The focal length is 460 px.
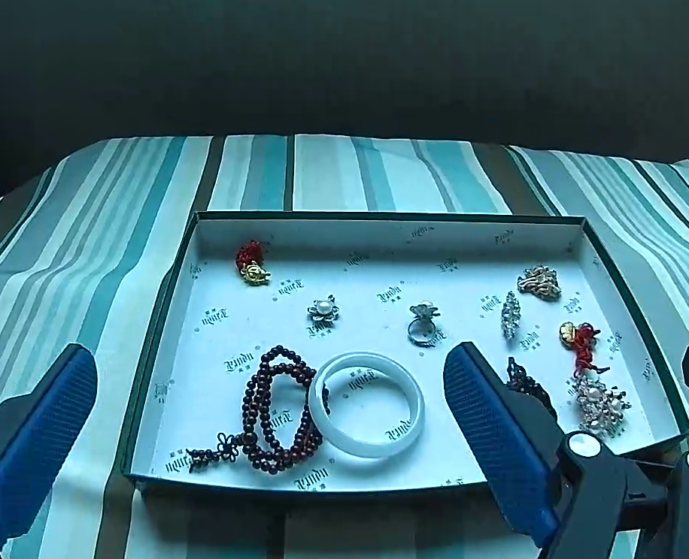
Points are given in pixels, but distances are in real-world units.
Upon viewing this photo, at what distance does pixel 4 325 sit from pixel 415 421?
30.1 centimetres

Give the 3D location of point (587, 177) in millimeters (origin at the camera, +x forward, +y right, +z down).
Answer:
(520, 313, -118)

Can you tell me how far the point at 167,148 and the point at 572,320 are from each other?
465 mm

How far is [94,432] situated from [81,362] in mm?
184

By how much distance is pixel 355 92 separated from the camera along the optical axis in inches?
28.54

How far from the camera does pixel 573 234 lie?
1.227 ft

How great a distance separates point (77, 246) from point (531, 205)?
458mm

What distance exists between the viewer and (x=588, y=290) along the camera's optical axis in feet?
1.166

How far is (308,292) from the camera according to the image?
0.337 m

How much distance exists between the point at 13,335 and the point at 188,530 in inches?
7.81

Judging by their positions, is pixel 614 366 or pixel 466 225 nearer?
pixel 614 366

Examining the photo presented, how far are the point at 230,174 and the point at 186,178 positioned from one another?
4.8 centimetres

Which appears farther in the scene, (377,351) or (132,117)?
(132,117)

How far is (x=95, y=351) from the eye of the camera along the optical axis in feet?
0.929

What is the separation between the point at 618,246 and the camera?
41.7cm

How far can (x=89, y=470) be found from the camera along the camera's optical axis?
22.1cm

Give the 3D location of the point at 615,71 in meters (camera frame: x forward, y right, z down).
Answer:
(0.719, 0.543, -0.374)

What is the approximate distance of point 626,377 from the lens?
0.965 feet

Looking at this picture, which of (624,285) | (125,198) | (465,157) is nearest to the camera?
(624,285)

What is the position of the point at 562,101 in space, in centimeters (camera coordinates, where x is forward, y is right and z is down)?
(76.1, 42.4, -31.8)

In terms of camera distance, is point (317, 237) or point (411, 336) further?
point (317, 237)

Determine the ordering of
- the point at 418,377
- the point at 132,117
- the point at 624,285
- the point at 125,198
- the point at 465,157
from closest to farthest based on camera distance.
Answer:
the point at 418,377 → the point at 624,285 → the point at 125,198 → the point at 465,157 → the point at 132,117

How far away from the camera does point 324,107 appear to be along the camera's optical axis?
0.740m
